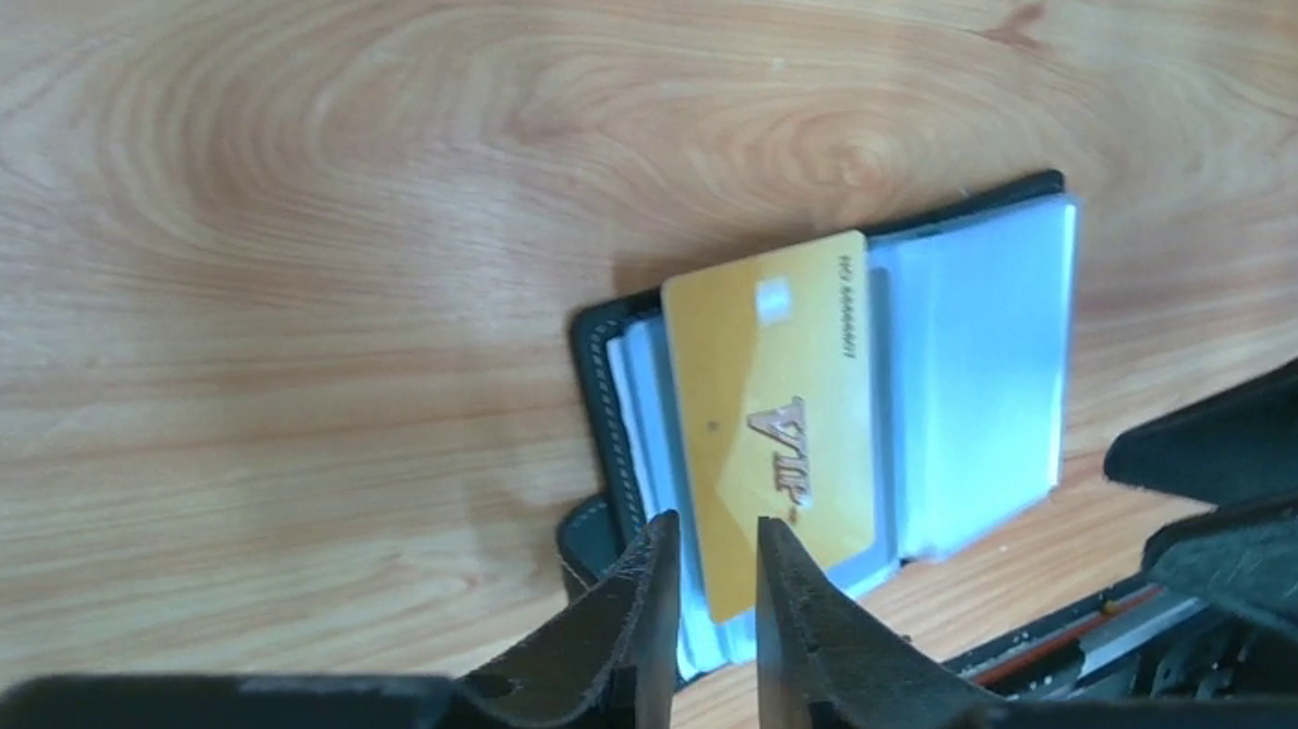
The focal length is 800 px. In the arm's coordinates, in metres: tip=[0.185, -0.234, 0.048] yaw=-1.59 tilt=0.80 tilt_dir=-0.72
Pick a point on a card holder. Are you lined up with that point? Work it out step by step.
Card holder: pixel (604, 521)
Where the gripper would land, going straight down: (632, 479)
Error right in the image ≈ -0.005 m
Error up in the image ≈ -0.010 m
Image right, in the arm's axes = (cos(yaw), sin(yaw)) = (cos(-1.59), sin(-1.59)) = (-0.019, -1.000)
Image up, in the arm's axes = (-sin(yaw), cos(yaw)) = (1.000, -0.019)
Move = error right · image right + error up · image up = -0.005 · (-0.019, -1.000) + (-0.010) · (1.000, -0.019) = (-0.010, 0.005) m
New position = tip + move = (0.185, -0.234) + (-0.010, 0.005) = (0.175, -0.229) m
Length of the move = √((-0.010)² + 0.005²) = 0.011 m
Lined up (within 0.02 m)? 0.011 < 0.02, so yes
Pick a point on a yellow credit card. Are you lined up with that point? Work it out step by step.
Yellow credit card: pixel (767, 314)
Where the gripper would land, going straight down: (632, 479)
Error right in the image ≈ 0.028 m
Error up in the image ≈ 0.036 m
Image right, in the arm's axes = (cos(yaw), sin(yaw)) = (cos(-1.59), sin(-1.59)) = (-0.019, -1.000)
Image up, in the arm's axes = (-sin(yaw), cos(yaw)) = (1.000, -0.019)
Move = error right · image right + error up · image up = 0.028 · (-0.019, -1.000) + 0.036 · (1.000, -0.019) = (0.035, -0.029) m
New position = tip + move = (0.185, -0.234) + (0.035, -0.029) = (0.220, -0.263) m
Length of the move = √(0.035² + (-0.029)²) = 0.045 m
Lined up (within 0.02 m)? 0.045 ≥ 0.02, so no
